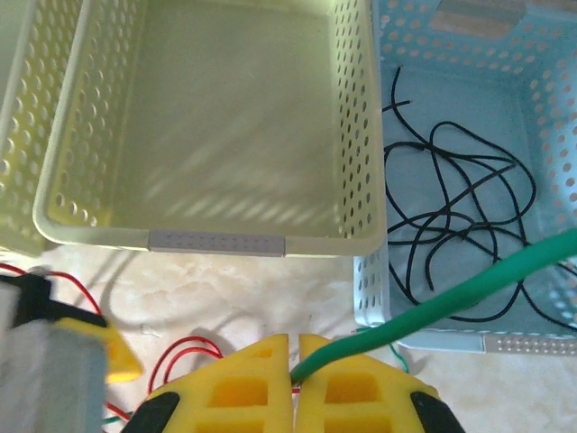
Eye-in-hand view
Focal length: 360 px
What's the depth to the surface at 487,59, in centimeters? Roughly 36.0 cm.
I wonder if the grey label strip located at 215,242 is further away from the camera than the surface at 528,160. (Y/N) N
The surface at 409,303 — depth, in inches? I'd say 11.7 in.
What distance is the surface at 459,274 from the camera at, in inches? Somewhere near 12.4 in.
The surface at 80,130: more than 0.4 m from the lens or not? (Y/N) N
